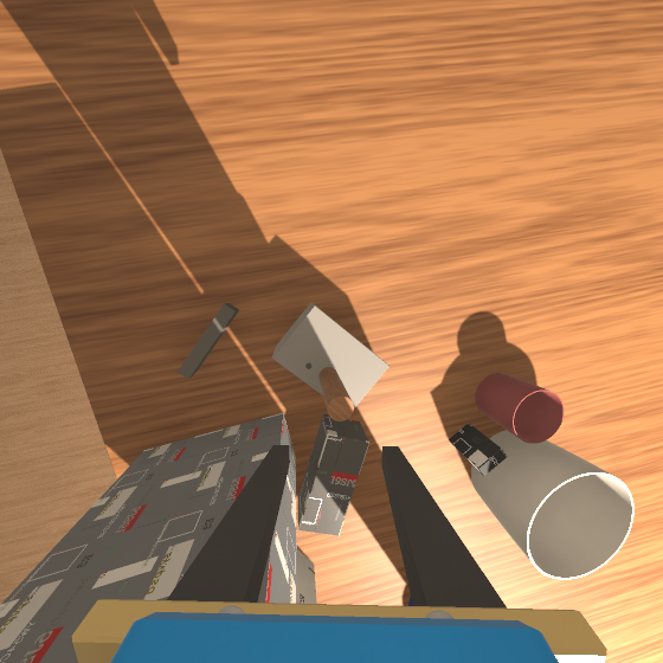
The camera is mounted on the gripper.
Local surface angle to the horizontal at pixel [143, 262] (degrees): 0°
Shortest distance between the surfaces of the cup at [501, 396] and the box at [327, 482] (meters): 0.136 meters
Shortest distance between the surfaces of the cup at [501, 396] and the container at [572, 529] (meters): 0.017 meters
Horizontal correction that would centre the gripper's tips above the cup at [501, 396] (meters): 0.221 meters
